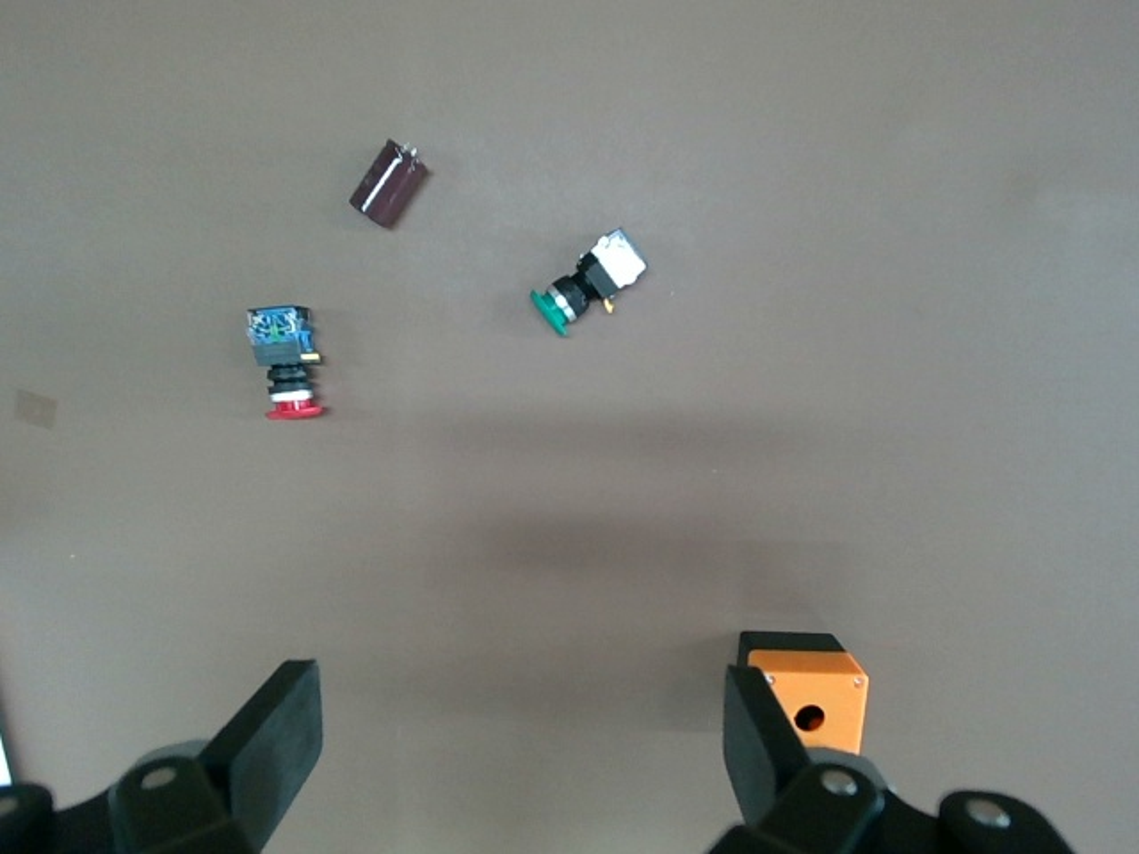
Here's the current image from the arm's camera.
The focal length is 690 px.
(1) When the orange cube at pixel 808,694 is moved to the dark cylinder at pixel 388,185, does it go right or left in the photo? Return JSON.
Solution: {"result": "left"}
(2) Does the green-capped button at pixel 584,287 appear to the left or to the right of the red button at pixel 287,367 in the frame? Return JSON.
Solution: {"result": "right"}
(3) Which way, up or down in the image, would the red button at pixel 287,367 have to slide to end up at the dark cylinder at pixel 388,185? Return JSON.
Solution: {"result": "up"}
(4) The direction from the red button at pixel 287,367 to the orange cube at pixel 808,694 in the image: down or up? Return JSON.
Solution: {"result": "down"}
